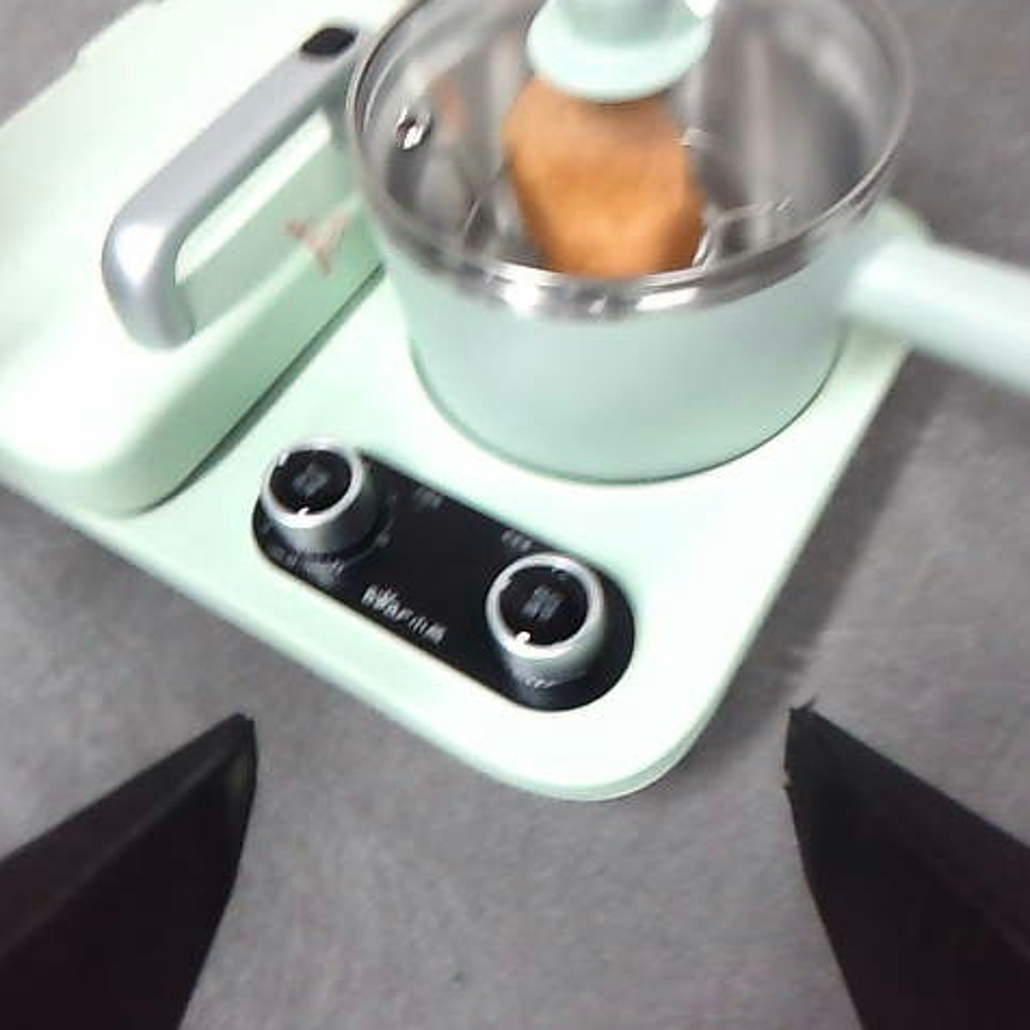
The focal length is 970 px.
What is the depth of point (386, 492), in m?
0.324
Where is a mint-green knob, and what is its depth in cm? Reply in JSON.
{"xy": [598, 46], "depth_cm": 25.8}
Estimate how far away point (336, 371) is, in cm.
35.8
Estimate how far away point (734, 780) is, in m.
0.322
